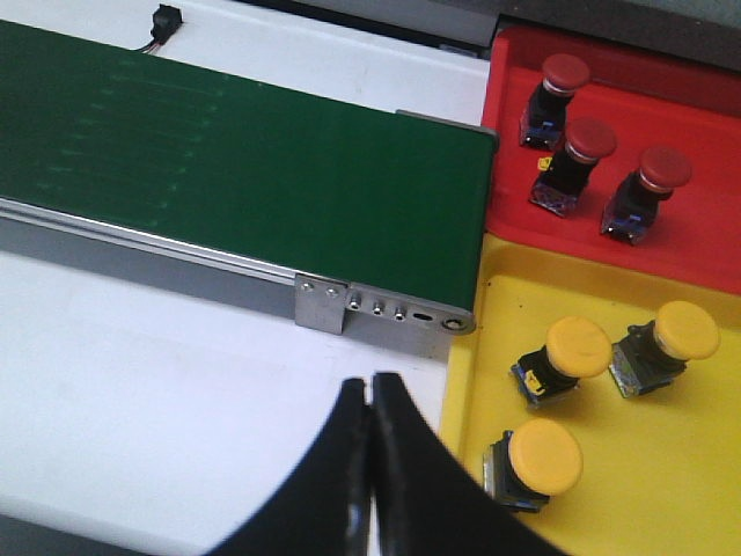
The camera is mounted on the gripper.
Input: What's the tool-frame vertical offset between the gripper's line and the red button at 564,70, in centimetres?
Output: 5.6 cm up
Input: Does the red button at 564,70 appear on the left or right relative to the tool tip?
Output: Right
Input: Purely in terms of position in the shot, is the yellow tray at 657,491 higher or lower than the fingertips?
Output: Lower
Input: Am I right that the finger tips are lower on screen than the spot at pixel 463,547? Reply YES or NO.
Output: NO
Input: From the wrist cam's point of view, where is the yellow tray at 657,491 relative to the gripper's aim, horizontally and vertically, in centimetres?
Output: 17.8 cm to the right, 19.0 cm down
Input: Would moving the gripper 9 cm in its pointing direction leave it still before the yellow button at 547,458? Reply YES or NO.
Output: YES
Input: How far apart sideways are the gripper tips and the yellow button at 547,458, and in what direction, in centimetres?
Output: 8.8 cm to the right
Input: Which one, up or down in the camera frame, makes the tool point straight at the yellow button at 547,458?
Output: Down
